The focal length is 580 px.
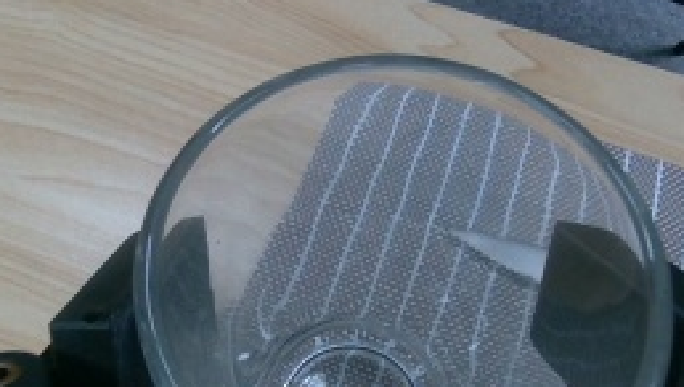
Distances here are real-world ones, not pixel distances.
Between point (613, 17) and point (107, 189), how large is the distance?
39.99 inches

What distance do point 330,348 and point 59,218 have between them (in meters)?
0.113

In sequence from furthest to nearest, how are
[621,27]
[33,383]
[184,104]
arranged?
[621,27]
[184,104]
[33,383]

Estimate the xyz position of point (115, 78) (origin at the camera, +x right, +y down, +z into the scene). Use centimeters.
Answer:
(-9.2, -4.7, 23.3)

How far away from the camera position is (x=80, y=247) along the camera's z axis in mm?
197

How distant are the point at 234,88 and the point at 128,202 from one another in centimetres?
6.3

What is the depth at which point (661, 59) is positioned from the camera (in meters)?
0.979

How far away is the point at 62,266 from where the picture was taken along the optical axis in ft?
0.634

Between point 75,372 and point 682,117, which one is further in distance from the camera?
point 682,117

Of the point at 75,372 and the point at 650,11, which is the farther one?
the point at 650,11

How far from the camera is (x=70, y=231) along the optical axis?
199mm

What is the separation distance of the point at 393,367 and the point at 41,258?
0.127 m

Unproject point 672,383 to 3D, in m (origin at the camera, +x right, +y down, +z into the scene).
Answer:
(0.043, 0.025, 0.075)

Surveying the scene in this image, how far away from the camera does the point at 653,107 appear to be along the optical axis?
0.242 metres

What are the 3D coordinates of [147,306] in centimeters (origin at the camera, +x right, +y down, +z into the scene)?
(-2.5, 1.4, 7.1)

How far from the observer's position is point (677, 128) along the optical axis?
0.779ft

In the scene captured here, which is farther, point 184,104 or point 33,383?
point 184,104

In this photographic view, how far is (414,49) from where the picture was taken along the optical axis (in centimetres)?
25.2

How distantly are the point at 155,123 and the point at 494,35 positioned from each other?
5.79 inches

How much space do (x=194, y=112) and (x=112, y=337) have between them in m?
0.169

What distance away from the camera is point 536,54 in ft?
0.827

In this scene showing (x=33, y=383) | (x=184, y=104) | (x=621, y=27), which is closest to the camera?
(x=33, y=383)

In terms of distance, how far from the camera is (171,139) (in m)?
0.221
